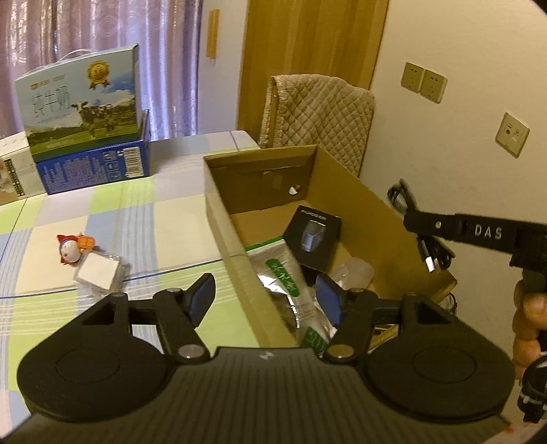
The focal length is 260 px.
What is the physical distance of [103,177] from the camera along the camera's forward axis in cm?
49.3

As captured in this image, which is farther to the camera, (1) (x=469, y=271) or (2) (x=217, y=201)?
(1) (x=469, y=271)

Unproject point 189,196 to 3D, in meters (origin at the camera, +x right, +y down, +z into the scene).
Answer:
(-0.159, -0.042, 0.508)

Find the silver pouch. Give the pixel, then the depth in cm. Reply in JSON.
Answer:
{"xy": [282, 270], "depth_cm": 31.9}

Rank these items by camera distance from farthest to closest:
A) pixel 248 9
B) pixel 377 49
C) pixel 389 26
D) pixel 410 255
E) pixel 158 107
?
pixel 158 107, pixel 377 49, pixel 389 26, pixel 248 9, pixel 410 255

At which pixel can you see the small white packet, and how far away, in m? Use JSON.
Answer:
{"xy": [97, 273], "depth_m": 0.307}

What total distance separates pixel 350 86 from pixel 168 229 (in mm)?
731

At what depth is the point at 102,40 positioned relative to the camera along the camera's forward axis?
36.27 inches

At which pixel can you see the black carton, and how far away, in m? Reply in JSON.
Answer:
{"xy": [313, 239], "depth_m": 0.388}

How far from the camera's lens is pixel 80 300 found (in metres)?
0.298

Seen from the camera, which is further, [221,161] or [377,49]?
[377,49]

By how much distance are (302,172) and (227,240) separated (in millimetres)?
234

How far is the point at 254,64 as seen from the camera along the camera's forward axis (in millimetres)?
641

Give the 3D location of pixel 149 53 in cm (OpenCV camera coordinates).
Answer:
(-64.8, -90.7, 108.9)

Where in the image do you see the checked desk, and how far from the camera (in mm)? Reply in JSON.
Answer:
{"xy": [137, 222], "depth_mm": 436}

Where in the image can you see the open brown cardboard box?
[232,246]

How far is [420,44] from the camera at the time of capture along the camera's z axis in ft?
1.853

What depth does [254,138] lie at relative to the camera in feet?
2.644

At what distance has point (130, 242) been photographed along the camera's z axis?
399mm

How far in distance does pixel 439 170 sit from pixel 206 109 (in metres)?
1.064

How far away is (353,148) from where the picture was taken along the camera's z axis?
0.905 meters

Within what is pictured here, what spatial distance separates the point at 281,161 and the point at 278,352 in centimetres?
40.5
